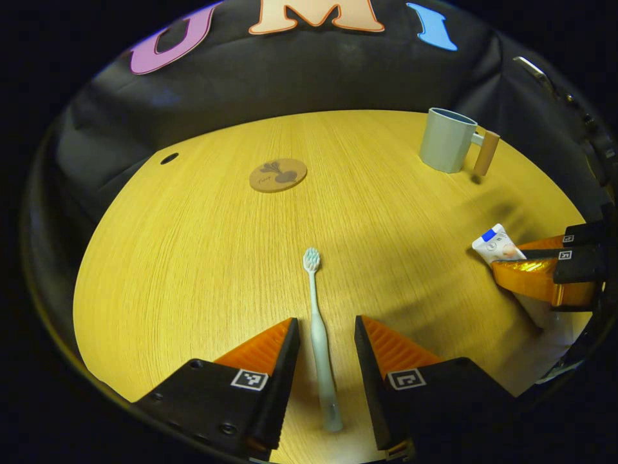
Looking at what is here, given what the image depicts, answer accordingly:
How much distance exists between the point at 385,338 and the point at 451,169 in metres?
0.27

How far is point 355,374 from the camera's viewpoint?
0.346 ft

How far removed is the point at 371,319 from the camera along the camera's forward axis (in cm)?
12.3

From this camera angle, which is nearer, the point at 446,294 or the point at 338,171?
the point at 446,294

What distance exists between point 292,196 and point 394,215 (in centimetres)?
11.5

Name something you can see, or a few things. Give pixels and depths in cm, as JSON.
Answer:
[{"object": "toothbrush", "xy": [318, 328], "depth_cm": 12.6}, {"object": "toothpaste", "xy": [495, 242], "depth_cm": 12.4}, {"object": "yellow wooden table", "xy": [186, 258], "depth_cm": 18.9}]

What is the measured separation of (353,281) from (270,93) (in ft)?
1.70

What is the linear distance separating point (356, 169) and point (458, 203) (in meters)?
0.14

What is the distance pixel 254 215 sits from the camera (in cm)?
21.9

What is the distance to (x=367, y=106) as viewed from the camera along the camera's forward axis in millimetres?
448

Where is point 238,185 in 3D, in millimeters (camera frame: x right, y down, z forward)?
(-97, -72, 265)

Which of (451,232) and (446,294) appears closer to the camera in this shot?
(446,294)

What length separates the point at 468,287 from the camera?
0.432 feet

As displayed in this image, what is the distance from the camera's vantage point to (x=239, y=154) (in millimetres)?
333

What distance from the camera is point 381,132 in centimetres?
34.5

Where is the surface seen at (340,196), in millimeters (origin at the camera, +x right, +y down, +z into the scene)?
(34, -44, 224)

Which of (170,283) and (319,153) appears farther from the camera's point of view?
(319,153)

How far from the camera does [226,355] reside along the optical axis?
0.278 ft
